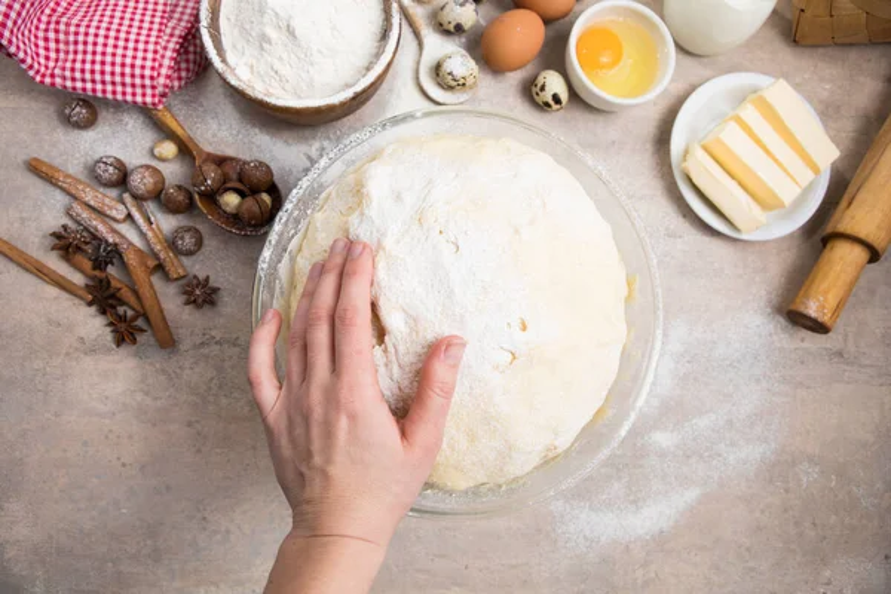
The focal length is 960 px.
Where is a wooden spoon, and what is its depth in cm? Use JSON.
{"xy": [214, 159], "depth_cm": 73.9}
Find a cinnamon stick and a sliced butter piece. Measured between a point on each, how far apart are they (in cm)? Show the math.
Cinnamon stick: at (134, 268), depth ≈ 72.9 cm
Sliced butter piece: at (750, 167), depth ≈ 74.1 cm
Offset in the image plane ≈ 47.9 cm
Depth offset = 74.1 - 72.9 = 1.2 cm
Straight-line distance = √(offset in the image plane² + depth offset²) = √(47.9² + 1.2²) = 47.9 cm
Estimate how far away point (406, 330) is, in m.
0.587
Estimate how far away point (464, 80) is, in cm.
74.3
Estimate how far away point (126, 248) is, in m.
0.734
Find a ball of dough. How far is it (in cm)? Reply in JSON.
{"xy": [484, 293], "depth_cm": 58.5}
